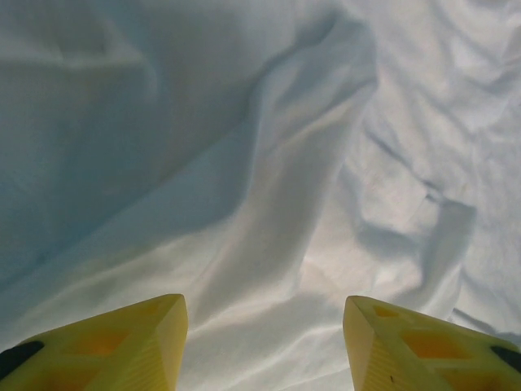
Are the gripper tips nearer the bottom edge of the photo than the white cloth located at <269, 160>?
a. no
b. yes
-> b
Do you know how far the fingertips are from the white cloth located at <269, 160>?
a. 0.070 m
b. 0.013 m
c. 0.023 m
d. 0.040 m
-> a
